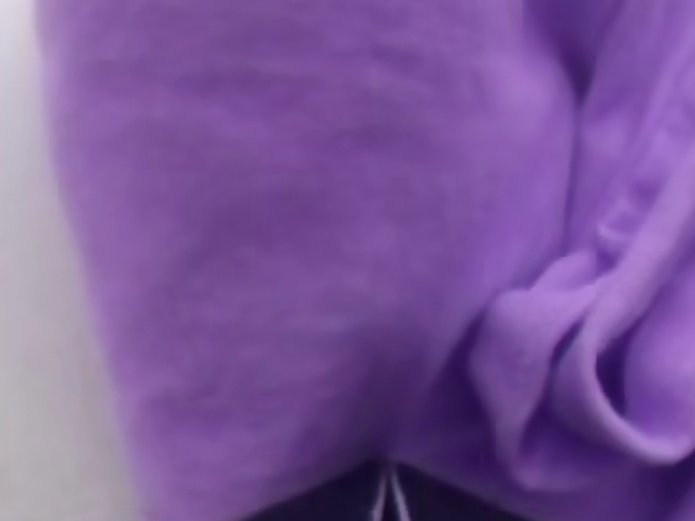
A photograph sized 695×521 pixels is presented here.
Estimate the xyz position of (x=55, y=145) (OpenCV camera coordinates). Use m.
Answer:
(-0.048, -0.020, 0.091)

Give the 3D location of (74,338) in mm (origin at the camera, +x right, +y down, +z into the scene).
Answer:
(-45, 12, 93)

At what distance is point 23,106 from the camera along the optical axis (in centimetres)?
8.8

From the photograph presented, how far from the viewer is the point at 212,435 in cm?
9.2

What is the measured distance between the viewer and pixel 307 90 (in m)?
0.093

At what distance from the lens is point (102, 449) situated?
0.309 feet

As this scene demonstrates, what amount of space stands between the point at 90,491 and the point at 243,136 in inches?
2.53

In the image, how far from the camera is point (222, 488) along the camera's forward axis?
0.092 m

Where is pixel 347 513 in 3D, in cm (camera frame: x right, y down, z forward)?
(0.0, 3.2, 7.2)

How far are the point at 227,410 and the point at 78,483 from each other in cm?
3.0

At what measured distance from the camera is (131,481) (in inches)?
3.80

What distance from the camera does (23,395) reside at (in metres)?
0.087

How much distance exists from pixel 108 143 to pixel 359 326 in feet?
0.165

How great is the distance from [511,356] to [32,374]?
8.0 centimetres

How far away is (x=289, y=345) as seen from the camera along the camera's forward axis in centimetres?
9.3

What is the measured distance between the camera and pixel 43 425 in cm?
8.8

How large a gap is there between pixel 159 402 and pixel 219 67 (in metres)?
0.054
